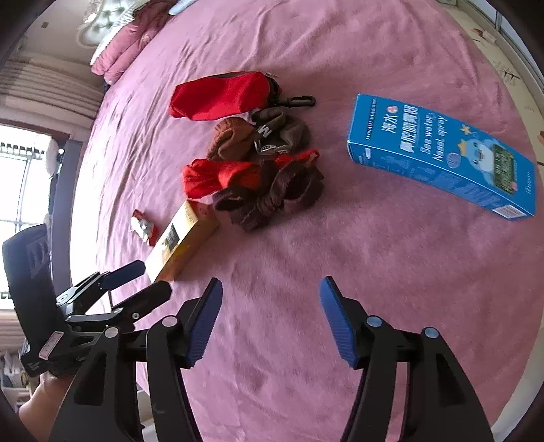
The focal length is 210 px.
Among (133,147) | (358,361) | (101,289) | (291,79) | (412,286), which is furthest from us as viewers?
(133,147)

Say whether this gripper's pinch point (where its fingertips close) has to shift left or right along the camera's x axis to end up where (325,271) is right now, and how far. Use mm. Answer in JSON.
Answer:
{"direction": "right", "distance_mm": 47}

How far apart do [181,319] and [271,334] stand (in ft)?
0.45

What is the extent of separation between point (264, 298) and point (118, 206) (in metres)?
0.46

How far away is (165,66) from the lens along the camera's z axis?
422 millimetres

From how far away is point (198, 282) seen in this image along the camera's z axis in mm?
250

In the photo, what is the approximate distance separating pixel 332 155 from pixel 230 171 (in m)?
0.10

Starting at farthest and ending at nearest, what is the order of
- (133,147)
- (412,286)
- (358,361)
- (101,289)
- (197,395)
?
(133,147) → (197,395) → (101,289) → (412,286) → (358,361)

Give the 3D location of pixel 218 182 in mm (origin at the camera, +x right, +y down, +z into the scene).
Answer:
(-57, -49, 216)

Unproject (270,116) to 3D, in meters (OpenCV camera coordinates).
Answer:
(0.000, -0.113, 0.190)

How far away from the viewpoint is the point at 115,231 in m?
0.42

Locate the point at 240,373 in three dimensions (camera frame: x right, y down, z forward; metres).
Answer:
(-0.037, 0.176, 0.208)

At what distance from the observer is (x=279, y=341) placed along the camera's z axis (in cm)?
18.9

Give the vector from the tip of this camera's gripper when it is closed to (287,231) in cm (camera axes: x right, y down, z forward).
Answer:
(1.4, -3.3, 7.0)

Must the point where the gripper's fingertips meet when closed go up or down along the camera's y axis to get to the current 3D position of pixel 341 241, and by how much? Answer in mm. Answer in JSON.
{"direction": "up", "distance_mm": 25}

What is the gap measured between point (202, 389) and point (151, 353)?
28.4 cm

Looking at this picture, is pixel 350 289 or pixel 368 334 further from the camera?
pixel 350 289

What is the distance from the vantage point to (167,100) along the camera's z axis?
1.182 ft

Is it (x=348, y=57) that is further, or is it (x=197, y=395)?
(x=197, y=395)

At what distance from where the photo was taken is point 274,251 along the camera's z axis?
204mm

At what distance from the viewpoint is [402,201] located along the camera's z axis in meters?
0.15

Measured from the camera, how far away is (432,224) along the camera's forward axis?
0.14m

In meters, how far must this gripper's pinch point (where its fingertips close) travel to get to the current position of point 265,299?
0.08

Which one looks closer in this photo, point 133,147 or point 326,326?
point 326,326

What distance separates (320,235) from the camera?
18.4cm

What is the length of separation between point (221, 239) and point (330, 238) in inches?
4.88
